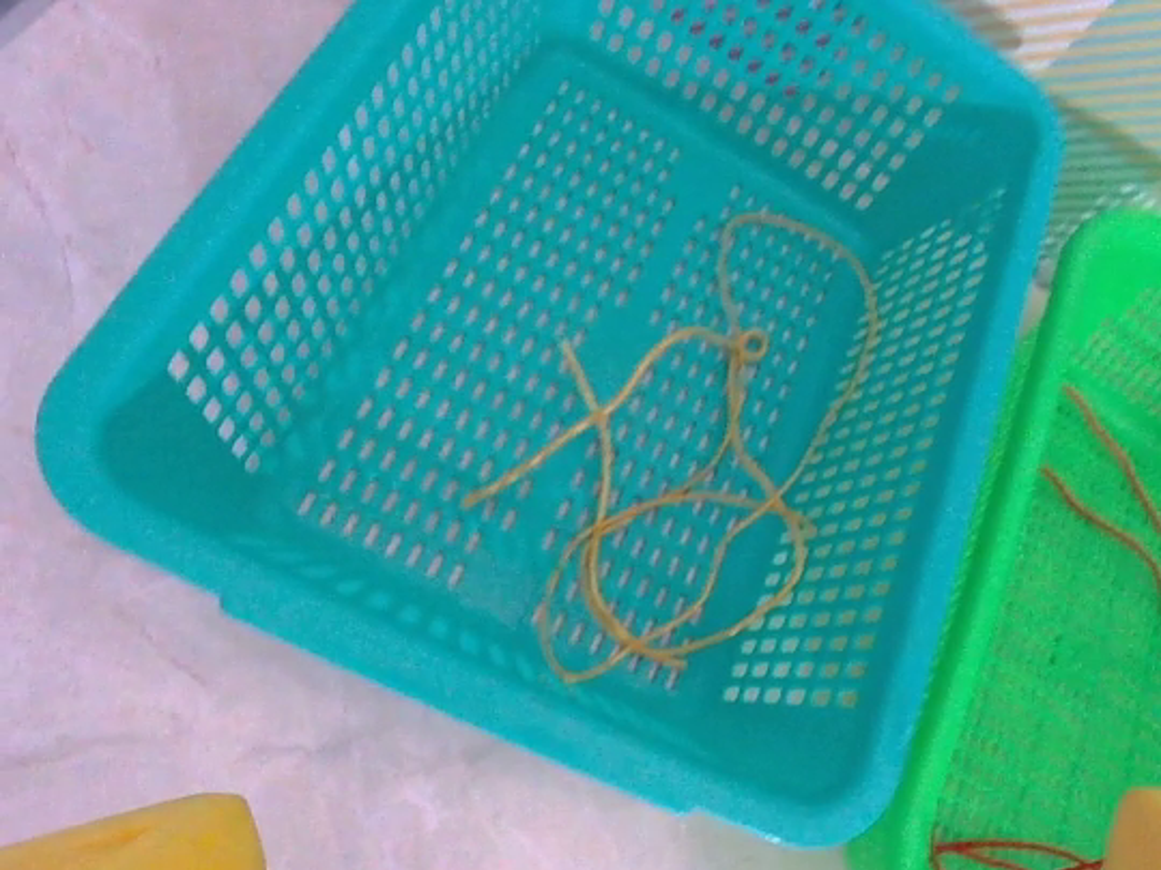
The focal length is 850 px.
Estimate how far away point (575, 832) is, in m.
0.329
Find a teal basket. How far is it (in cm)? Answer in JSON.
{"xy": [489, 183], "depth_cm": 38.2}
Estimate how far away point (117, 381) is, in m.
0.217
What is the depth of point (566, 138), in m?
0.403
